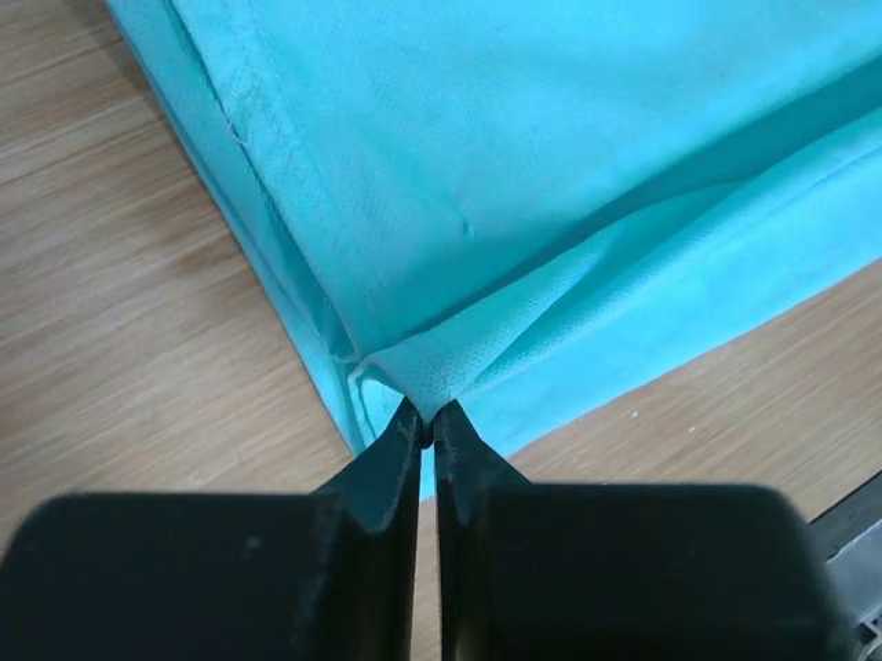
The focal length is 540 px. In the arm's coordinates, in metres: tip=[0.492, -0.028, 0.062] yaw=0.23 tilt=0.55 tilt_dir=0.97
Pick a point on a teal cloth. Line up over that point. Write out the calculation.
Teal cloth: at (510, 207)
Going straight down, the gripper lands at: (387, 343)
Gap right in the image ≈ 0.046 m
Gap up in the image ≈ 0.038 m
Image right, in the arm's axes = (cos(yaw), sin(yaw)) = (cos(0.23), sin(0.23)) = (0.974, 0.228)
Image up, in the arm's axes = (-sin(yaw), cos(yaw)) = (-0.228, 0.974)
Move = gap right × image right + gap up × image up = 0.046 × (0.974, 0.228) + 0.038 × (-0.228, 0.974) = (0.036, 0.048) m
Goal = tip + move = (0.492, -0.028) + (0.036, 0.048) = (0.528, 0.020) m
Distance to move = √(0.036² + 0.048²) = 0.060 m
Lined up to begin with (within 0.02 m)? 0.060 ≥ 0.02, so no
